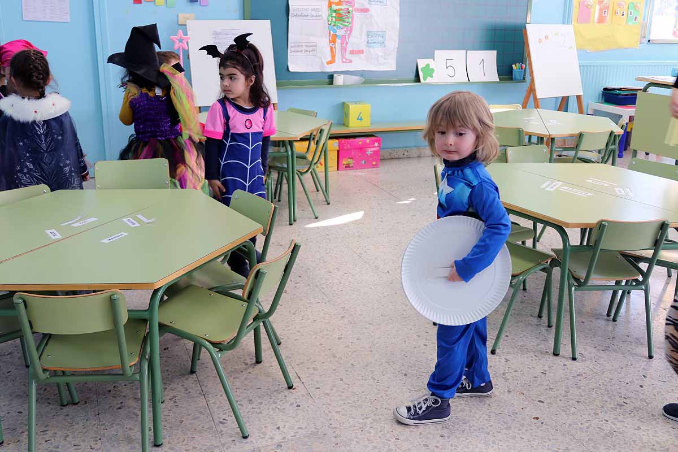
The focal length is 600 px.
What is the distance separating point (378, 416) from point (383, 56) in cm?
486

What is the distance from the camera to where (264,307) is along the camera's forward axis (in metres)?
3.19

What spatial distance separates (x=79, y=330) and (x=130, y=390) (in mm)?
759

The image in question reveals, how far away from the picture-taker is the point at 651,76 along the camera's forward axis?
7.62 metres

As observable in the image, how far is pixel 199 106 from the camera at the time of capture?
5.61 metres

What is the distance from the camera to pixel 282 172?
4.75 m

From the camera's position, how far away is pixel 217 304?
7.82 ft

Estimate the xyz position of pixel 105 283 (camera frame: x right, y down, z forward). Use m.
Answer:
(-0.73, 0.18, 1.90)

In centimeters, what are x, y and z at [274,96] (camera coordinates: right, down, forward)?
(-63, -126, 591)

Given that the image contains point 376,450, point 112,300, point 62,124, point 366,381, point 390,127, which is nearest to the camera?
point 112,300

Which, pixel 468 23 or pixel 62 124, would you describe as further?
pixel 468 23

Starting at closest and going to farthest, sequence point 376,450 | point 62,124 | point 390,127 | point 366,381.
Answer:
point 376,450 < point 366,381 < point 62,124 < point 390,127

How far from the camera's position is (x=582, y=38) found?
7273mm

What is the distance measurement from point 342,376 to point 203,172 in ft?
5.59

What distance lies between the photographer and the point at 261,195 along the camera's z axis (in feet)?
11.6

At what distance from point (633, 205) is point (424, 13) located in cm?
429

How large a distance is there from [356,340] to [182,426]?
0.95m

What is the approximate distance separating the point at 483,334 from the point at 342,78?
446 cm

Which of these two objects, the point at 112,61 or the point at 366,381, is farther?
the point at 112,61

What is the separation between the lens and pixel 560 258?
2928mm

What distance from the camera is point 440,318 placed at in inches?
82.4

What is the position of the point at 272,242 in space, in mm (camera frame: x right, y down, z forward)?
(-461, 112, 4199)
